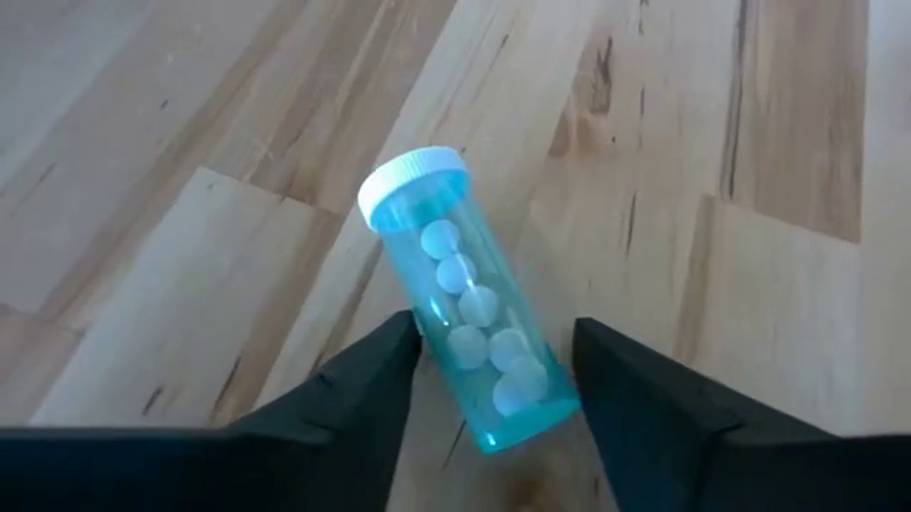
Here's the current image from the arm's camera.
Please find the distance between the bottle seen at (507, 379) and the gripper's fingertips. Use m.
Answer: 0.025 m.
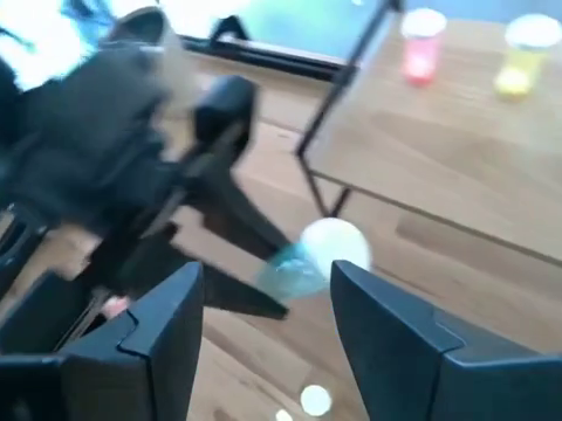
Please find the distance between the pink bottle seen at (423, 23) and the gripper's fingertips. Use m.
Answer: 0.292 m.
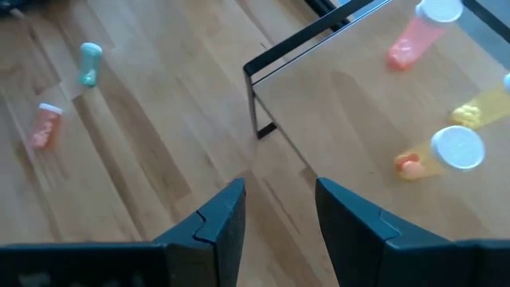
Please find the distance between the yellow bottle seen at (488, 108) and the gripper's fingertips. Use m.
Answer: 0.189 m.
